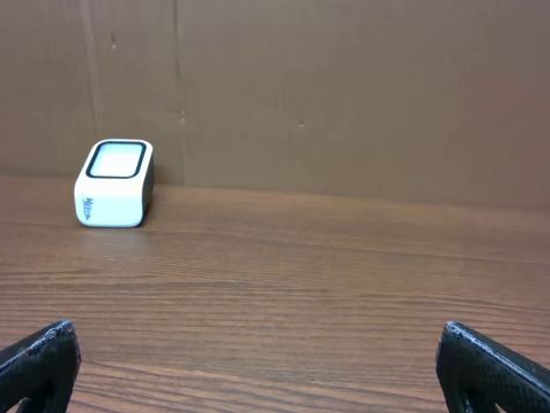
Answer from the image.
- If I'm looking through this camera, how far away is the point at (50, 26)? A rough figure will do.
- 0.54m
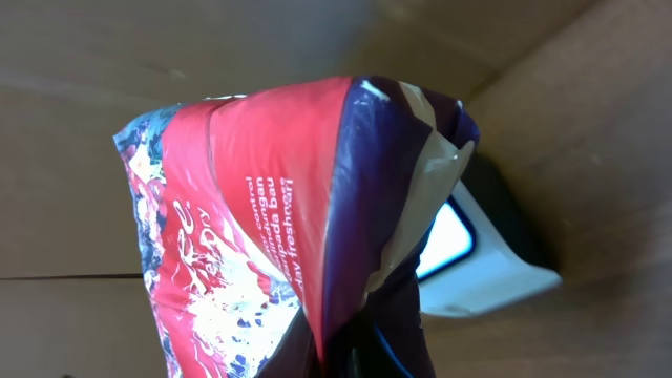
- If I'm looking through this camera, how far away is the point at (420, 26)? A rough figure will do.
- 0.23m
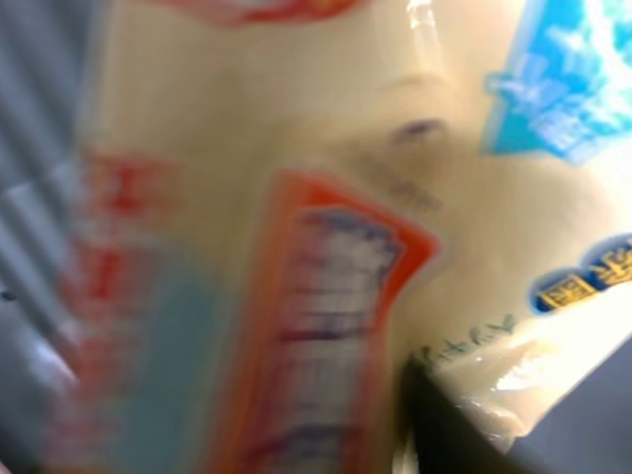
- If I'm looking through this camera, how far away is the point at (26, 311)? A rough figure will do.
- 0.11m
